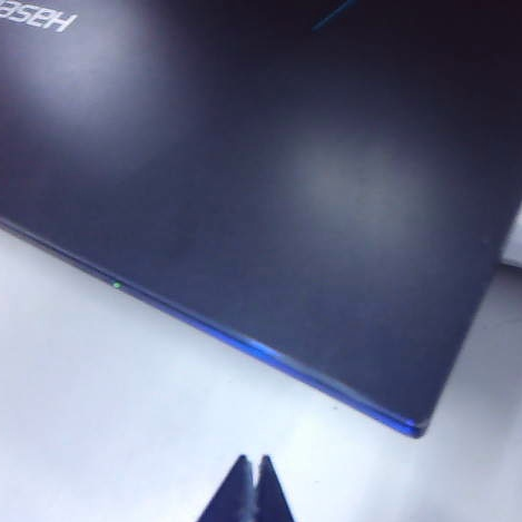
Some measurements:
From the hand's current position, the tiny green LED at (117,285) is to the left.
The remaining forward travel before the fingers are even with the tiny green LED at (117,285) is 3.8 centimetres.
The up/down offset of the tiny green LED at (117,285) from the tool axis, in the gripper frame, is 1.4 centimetres up.
